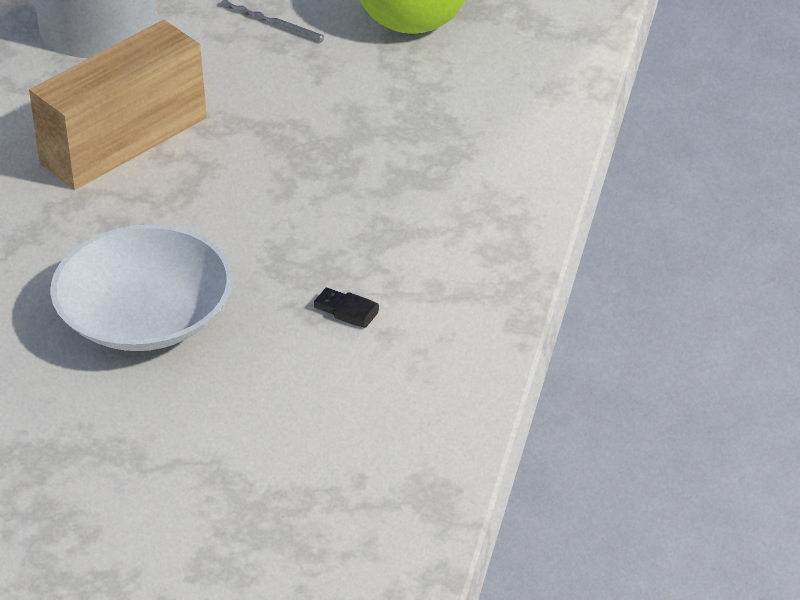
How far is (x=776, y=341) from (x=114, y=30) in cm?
93.9

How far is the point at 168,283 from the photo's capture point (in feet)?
4.538

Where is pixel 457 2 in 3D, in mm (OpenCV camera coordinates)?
(31, -161, 1518)

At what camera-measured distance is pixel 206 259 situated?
137.7 cm

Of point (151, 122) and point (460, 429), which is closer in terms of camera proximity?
point (460, 429)

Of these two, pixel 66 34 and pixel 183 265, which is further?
pixel 66 34

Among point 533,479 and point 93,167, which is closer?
point 93,167

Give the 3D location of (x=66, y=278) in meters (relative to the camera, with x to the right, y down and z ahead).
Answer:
(-0.162, -0.010, 1.367)

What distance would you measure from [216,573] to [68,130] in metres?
0.287

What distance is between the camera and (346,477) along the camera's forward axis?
1284 mm

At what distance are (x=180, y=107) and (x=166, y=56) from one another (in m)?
0.033

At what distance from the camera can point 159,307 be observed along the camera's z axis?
1.370 m

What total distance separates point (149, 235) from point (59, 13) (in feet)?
0.616

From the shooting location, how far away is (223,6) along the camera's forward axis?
5.127 feet

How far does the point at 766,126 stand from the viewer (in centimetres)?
253.4

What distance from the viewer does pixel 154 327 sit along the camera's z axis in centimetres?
135.9

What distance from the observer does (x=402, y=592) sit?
1230 mm
